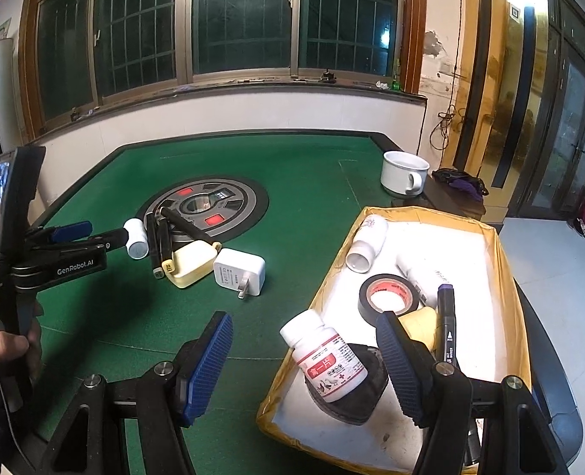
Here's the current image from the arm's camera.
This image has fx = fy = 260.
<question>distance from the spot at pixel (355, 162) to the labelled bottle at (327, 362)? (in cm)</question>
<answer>50.3 cm</answer>
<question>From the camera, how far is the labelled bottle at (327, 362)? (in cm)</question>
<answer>14.7 cm</answer>
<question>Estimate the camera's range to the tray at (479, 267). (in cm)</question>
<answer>26.4 cm</answer>
